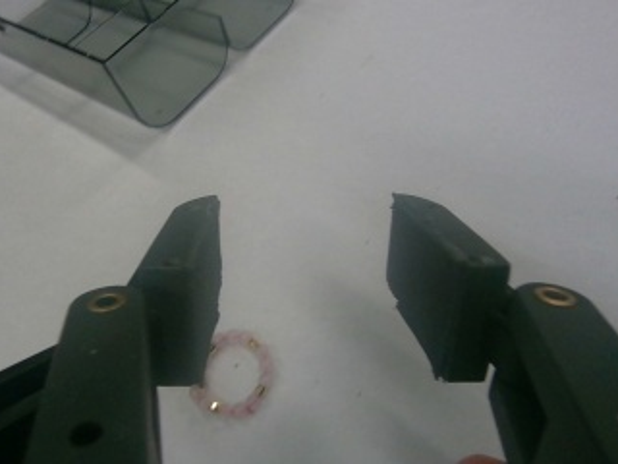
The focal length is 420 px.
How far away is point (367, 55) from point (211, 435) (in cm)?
17.4

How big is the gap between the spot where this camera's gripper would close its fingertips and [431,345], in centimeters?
4.1

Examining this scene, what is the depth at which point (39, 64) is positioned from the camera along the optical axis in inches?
8.18

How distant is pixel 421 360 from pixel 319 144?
3.71 inches

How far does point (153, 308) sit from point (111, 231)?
0.11m

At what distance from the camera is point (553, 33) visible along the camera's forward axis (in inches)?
7.50

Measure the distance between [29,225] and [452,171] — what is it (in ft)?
0.58

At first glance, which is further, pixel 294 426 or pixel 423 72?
pixel 423 72

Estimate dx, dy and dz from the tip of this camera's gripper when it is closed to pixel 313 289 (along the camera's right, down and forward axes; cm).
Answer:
(0.2, 1.3, 2.9)

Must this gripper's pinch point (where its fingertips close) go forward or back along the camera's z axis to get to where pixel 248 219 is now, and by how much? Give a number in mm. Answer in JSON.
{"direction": "forward", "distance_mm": 48}

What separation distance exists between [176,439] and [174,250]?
7.2 cm

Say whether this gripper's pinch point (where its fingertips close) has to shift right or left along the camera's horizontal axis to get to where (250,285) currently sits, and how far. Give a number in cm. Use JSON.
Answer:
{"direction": "left", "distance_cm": 2.0}

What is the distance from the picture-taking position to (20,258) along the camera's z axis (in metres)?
0.17

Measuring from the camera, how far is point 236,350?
0.437 feet

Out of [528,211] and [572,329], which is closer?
[572,329]

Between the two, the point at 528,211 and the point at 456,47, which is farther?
the point at 456,47

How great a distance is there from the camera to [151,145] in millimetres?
190

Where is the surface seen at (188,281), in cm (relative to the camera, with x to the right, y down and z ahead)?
(-2.2, 0.9, 7.4)

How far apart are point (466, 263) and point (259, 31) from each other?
18.8 cm

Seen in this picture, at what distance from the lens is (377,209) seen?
0.15m

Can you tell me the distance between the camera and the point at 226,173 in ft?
0.57

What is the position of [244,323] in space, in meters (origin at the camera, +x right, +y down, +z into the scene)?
(-0.022, 0.030, 0.138)

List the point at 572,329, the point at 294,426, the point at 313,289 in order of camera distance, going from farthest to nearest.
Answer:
the point at 313,289 > the point at 294,426 > the point at 572,329

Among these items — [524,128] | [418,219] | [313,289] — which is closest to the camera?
[418,219]

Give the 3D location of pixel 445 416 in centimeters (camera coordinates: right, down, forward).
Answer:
(3.6, 5.0, 11.6)

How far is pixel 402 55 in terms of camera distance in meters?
0.20

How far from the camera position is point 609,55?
179 millimetres
